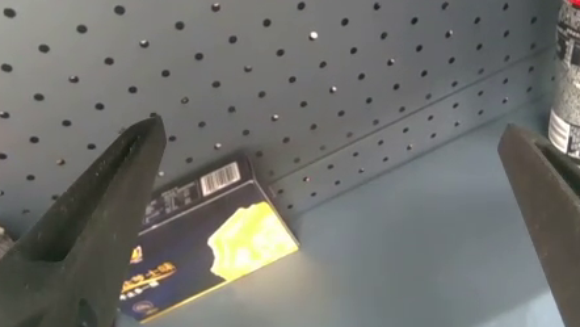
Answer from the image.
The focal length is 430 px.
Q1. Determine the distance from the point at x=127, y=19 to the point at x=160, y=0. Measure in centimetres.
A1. 2.4 cm

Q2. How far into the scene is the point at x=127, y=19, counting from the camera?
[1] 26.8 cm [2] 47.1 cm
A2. 1

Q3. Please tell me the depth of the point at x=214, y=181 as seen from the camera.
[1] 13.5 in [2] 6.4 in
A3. 1

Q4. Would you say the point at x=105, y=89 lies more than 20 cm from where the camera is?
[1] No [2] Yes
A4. 2

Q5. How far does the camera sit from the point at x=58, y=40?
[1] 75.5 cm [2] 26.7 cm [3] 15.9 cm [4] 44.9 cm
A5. 2

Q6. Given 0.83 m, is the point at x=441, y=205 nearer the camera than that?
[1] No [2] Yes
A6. 2

